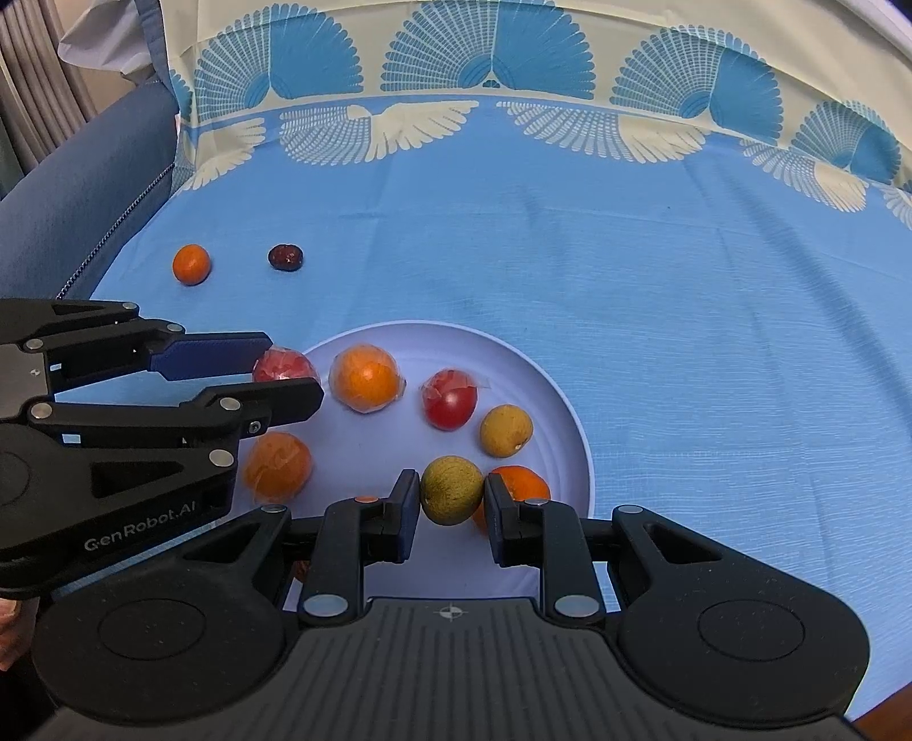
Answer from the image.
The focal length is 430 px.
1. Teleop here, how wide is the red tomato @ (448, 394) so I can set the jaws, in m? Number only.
0.029
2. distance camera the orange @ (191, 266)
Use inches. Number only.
12.8
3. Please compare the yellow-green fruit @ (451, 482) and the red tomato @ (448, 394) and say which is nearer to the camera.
yellow-green fruit
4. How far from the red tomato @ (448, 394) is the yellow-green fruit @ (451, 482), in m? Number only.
0.092
